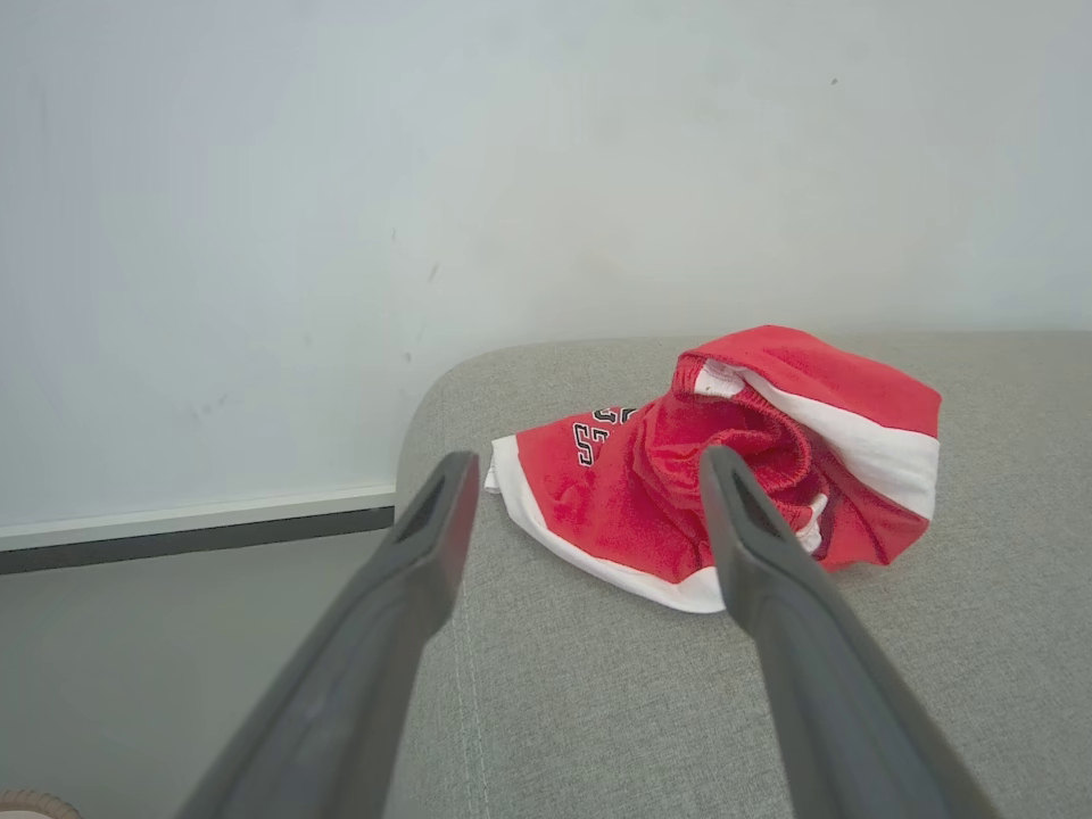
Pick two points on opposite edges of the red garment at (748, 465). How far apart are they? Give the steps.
Real size ≈ 21.2 cm
Endpoints: (524, 528), (936, 413)
Size in pixels = √((936 - 524)² + (528 - 413)²) = 428 px
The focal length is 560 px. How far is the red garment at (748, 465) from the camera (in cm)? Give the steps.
Depth = focal length · real size / size in pixels = 560 · 21.2 / 428 = 27.7 cm
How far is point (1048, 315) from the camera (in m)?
0.803
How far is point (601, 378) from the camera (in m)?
0.428
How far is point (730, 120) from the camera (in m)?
0.522
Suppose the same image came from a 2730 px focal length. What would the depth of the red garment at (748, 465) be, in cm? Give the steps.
Depth = focal length · real size / size in pixels = 2730 · 21.2 / 428 = 135.2 cm
